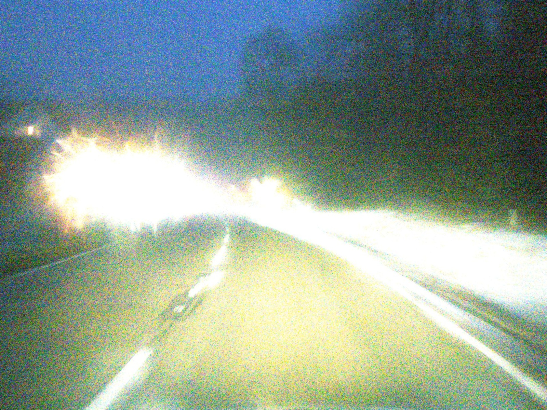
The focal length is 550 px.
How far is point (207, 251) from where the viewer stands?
15996 mm

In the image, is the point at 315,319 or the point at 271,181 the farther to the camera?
the point at 271,181

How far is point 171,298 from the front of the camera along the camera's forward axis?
864 centimetres

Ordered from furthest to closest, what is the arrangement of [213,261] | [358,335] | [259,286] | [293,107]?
[293,107] > [213,261] > [259,286] > [358,335]

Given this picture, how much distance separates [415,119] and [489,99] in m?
11.1

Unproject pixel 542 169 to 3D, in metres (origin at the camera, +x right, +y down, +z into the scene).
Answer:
(7.44, -0.93, 14.96)

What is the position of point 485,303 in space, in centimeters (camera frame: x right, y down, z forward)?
(335, 149, 860)

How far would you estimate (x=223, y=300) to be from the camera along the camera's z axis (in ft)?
28.2

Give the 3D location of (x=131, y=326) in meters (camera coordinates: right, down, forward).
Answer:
(-1.73, 1.42, 6.85)

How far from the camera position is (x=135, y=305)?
26.4 feet

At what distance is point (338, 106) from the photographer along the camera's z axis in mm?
45218

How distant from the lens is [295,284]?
10216 millimetres

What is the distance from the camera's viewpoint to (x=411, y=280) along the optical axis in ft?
33.5

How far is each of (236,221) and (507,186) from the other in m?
42.4

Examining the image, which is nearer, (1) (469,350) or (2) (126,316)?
(1) (469,350)

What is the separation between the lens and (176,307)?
7.99 meters

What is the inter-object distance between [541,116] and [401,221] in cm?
818

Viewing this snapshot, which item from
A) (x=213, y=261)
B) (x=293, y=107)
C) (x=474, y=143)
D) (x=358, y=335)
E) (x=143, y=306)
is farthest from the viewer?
(x=293, y=107)

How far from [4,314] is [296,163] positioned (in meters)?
44.9

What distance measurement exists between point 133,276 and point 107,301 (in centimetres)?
286

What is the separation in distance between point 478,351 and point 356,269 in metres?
6.96

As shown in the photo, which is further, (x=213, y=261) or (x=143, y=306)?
(x=213, y=261)

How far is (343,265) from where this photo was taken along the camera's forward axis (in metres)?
13.2
